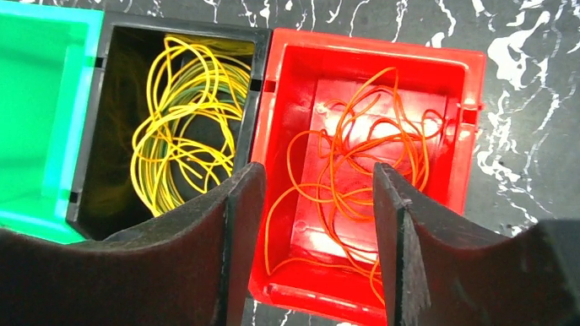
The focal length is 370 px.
- distance gripper fingertips→the black bin at (105,209) (m)?
- 0.191 metres
- Which way, and how far, should the hand shift sideways to be centered on the green plastic bin at (38,39) (m)?
- 0.239 metres to the left
- the depth at the green plastic bin at (38,39) (m)?
- 0.303 metres
